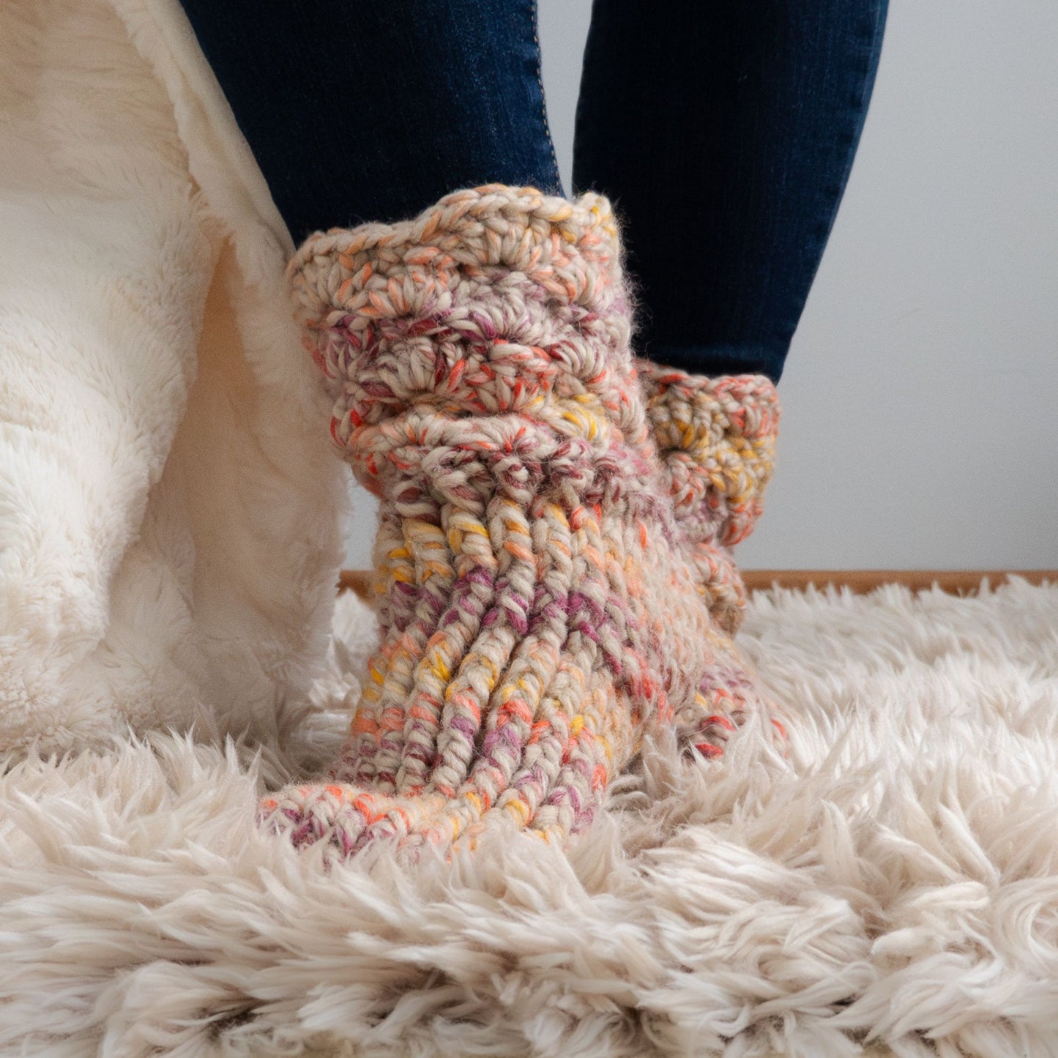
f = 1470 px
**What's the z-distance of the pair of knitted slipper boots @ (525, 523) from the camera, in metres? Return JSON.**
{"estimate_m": 0.528}

